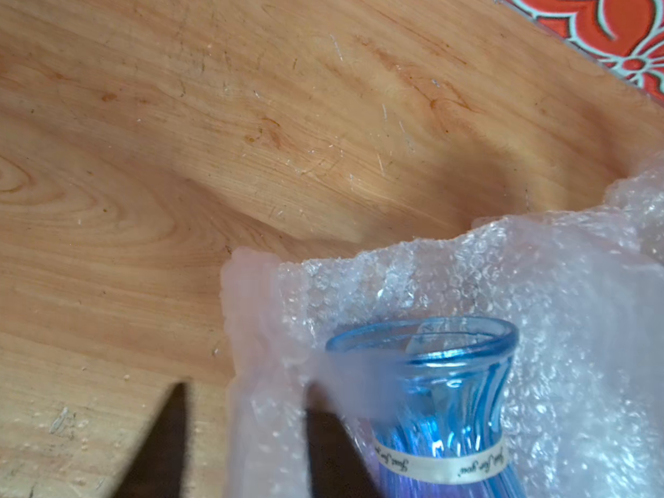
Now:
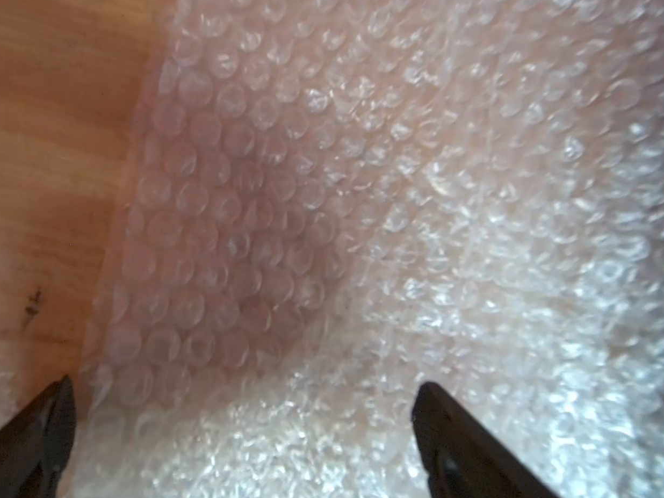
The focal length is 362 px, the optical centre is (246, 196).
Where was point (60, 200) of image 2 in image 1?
[161, 401]
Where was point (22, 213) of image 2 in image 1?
[144, 409]
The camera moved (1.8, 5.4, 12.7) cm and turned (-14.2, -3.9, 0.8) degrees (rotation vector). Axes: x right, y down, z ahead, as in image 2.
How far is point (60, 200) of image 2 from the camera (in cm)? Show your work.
Match in image 1: (161, 401)
Lens distortion: small, but non-square pixels can throw off triangulation
Depth by eye: about 9.6 cm
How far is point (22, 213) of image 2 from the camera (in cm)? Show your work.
Match in image 1: (144, 409)
Lens distortion: small, but non-square pixels can throw off triangulation
Depth by eye: about 9.4 cm
